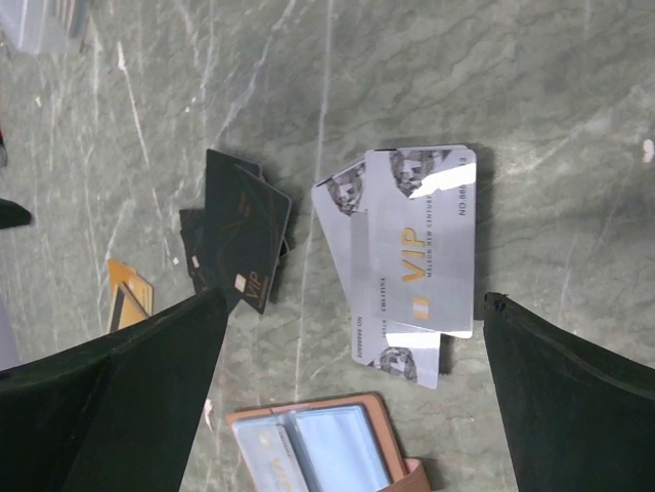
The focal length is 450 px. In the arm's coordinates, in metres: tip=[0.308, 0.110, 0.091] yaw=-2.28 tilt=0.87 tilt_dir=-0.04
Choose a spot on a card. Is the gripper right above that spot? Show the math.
Card: at (423, 197)
Where the gripper would land: (447, 258)
Error right in the picture ~ -0.014 m
Error up in the picture ~ 0.027 m
Picture right, in the arm's axes = (cos(yaw), sin(yaw)) = (cos(-2.28), sin(-2.28)) = (-0.651, -0.759)
Picture up, in the arm's axes = (-sin(yaw), cos(yaw)) = (0.759, -0.651)
Move = error right * picture right + error up * picture up = -0.014 * (-0.651, -0.759) + 0.027 * (0.759, -0.651) = (0.030, -0.007) m
Target = tip + move = (0.308, 0.110) + (0.030, -0.007) = (0.338, 0.103) m
Distance to move = sqrt(0.030**2 + (-0.007)**2) = 0.031 m
Lined up (within 0.02 m)? 0.031 >= 0.02, so no
